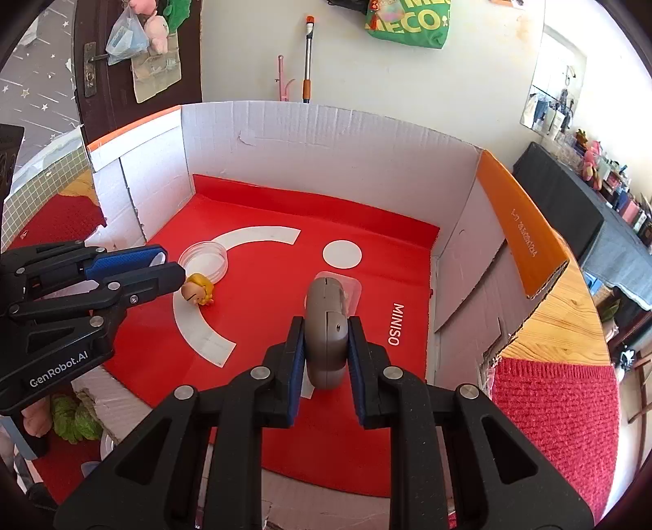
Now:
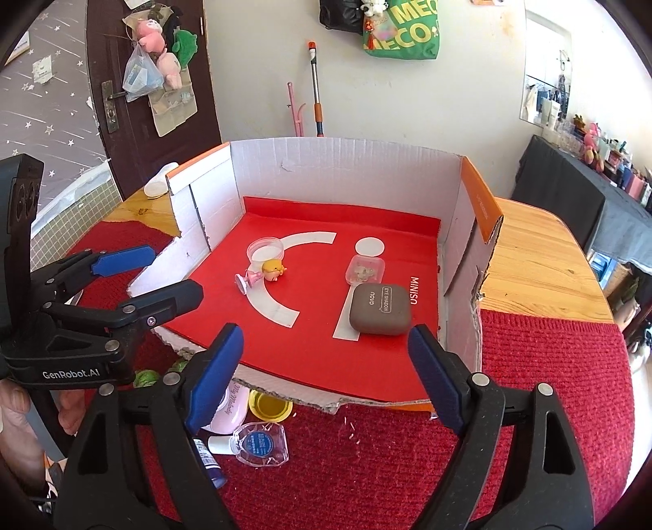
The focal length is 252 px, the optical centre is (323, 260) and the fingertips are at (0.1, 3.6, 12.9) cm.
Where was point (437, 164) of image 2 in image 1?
[446, 153]
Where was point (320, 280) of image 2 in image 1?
[271, 296]
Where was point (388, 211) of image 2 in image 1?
[373, 209]
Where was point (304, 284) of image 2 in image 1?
[249, 301]
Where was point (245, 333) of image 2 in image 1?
[161, 367]
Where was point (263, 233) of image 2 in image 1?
[212, 223]
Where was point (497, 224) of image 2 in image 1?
[556, 274]
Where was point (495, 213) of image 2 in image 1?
[554, 254]
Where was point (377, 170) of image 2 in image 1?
[363, 152]
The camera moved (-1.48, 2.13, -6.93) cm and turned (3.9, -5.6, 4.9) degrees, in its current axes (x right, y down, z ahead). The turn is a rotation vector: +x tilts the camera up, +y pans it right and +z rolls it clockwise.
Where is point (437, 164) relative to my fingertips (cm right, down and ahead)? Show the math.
Same point in image 1: (446, 153)
Lens distortion: large, but it has little effect on this depth
Corrected for the turn = (446, 153) rotated by (-3.9, 5.6, -4.9) degrees = (465, 156)
Parallax in x = 465 - 437 = 28 px
Pixels from centre = 465 - 323 = 142 px
Depth = (focal length * move right - pixels from centre * move ahead) / parallax = (252 * (-1.48) - 142 * (-6.93)) / 28 = (-372.96 - (-984.06)) / 28 = 611.1 / 28 = 21.8 cm
Right of the camera ~ 11.2 cm
Down from the camera ~ -9.5 cm
From the fingertips = (right, down, depth) - fingertips = (11.2, -9.5, 21.8) - (0.1, 3.6, 12.9) = (11.1, -13.1, 8.9) cm
Between the fingers? no
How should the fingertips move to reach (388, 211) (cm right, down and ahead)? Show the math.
Same point in image 1: (373, 209)
Lens distortion: small
Corrected for the turn = (373, 209) rotated by (-3.9, 5.6, -4.9) degrees = (394, 220)
Parallax in y = 220 - 211 = 9 px, too small to triangulate
Depth by eye ~ 28.0 cm
Right of the camera ~ 7.5 cm
Down from the camera ~ -5.6 cm
From the fingertips = (right, down, depth) - fingertips = (7.5, -5.6, 28.0) - (0.1, 3.6, 12.9) = (7.4, -9.2, 15.1) cm
Between the fingers? no
